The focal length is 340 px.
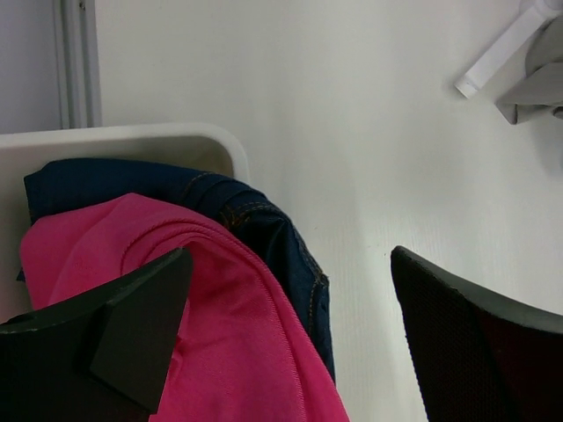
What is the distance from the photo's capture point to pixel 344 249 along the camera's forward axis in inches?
18.04

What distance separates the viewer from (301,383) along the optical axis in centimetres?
24.2

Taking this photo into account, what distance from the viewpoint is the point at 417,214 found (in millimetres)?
466

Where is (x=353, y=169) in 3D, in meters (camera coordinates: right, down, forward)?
(0.090, -0.057, 0.463)

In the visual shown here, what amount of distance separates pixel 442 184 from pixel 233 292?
1.181 feet

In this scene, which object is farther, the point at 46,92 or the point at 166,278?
the point at 46,92

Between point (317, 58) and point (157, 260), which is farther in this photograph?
point (317, 58)

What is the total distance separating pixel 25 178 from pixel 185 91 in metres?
0.219

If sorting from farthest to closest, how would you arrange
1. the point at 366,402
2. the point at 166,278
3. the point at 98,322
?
the point at 366,402 > the point at 166,278 > the point at 98,322

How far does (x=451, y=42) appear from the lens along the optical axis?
1.567 ft

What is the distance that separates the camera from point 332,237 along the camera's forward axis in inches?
18.03

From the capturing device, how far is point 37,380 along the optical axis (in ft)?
0.205

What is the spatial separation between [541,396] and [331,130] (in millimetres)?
427

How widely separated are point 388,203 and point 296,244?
0.263 metres

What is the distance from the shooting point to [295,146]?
0.460m

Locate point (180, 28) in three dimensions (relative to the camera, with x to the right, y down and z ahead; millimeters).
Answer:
(-141, -246, 457)

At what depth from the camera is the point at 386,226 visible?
46.3 centimetres
